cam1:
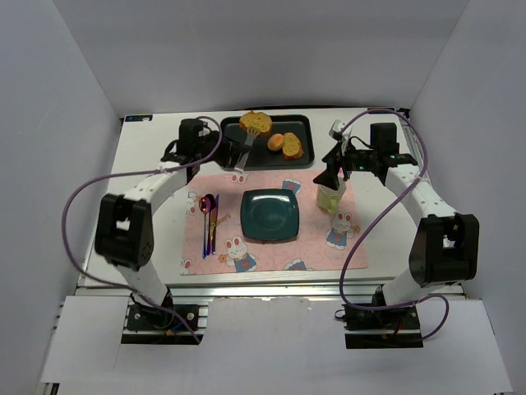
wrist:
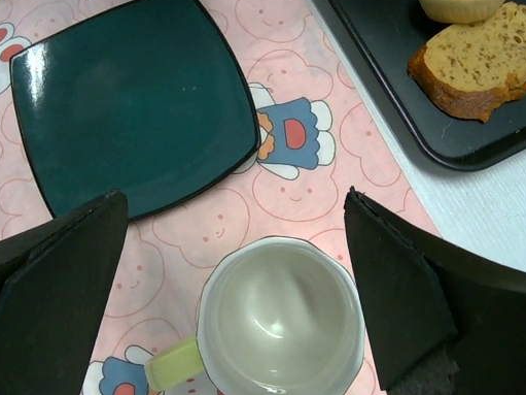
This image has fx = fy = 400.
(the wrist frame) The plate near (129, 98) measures 19 cm across.
